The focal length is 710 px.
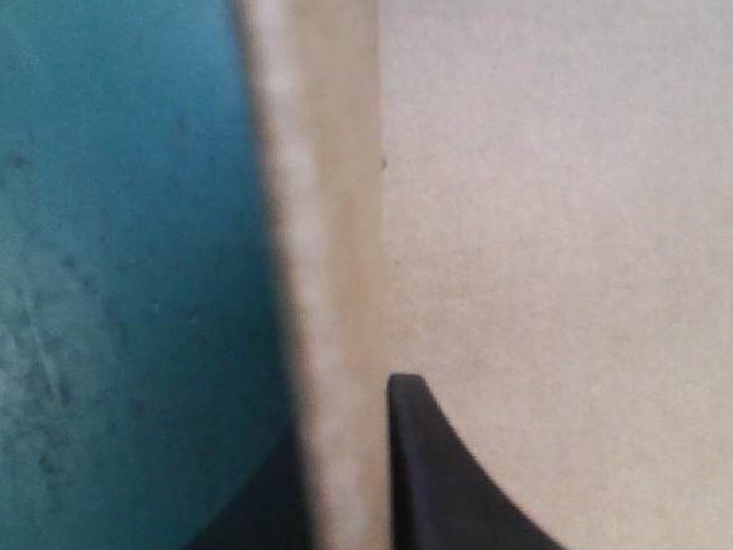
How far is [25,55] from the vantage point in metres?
0.159

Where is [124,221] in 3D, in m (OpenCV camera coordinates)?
(-0.056, -0.012, 0.166)

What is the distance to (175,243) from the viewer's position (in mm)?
167

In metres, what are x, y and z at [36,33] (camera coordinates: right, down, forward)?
(-0.073, -0.054, 0.158)

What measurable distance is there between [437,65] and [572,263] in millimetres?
58

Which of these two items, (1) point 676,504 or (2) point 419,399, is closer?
(2) point 419,399

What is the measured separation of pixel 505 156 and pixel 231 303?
7.4cm

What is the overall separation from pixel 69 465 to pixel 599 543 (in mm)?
135

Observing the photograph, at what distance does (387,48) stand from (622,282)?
8.1cm

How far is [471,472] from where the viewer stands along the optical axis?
8.7cm

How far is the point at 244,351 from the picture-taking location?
0.172 meters

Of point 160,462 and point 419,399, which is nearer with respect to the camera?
point 419,399

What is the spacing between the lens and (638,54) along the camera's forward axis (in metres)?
0.166

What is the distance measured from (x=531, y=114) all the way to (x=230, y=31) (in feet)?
0.236

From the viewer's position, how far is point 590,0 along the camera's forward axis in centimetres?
16.3

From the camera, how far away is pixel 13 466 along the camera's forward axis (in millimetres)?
177

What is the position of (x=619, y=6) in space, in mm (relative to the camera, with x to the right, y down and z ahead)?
(58, -62, 163)

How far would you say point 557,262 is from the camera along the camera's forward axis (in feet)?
0.574

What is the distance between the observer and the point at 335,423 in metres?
0.100

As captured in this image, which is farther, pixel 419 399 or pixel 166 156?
pixel 166 156
